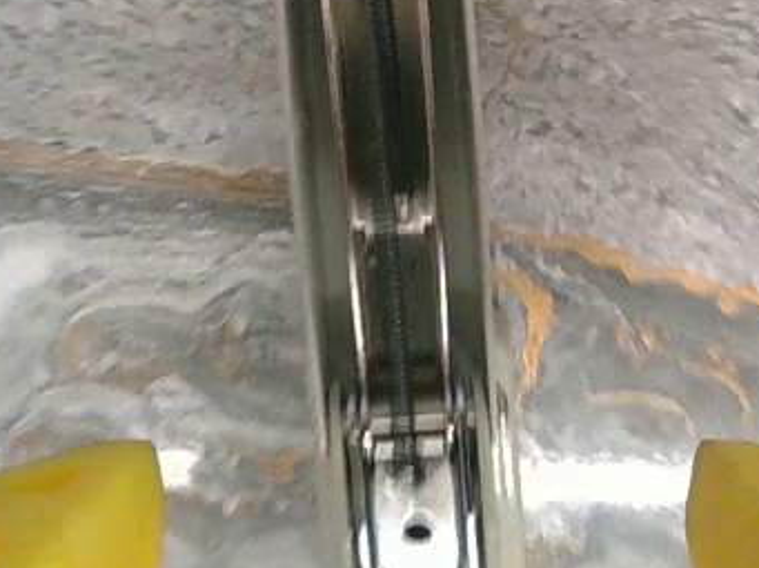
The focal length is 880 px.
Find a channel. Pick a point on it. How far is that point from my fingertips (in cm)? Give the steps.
Where the fingertips would meet: pixel (423, 492), depth ≈ 9.3 cm
Channel: pixel (379, 72), depth ≈ 10.4 cm
Ahead = object depth - fingertip depth = 10.4 - 9.3 = 1.1 cm
Right of the fingertips ≈ -0.5 cm
Down from the fingertips ≈ -4.6 cm
Total distance = sqrt(ahead^2 + right^2 + down^2) = sqrt(1.1^2 + (-0.5)^2 + (-4.6)^2) = 4.8 cm
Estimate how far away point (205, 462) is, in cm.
14.6
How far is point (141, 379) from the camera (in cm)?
14.2
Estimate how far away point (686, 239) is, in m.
0.14
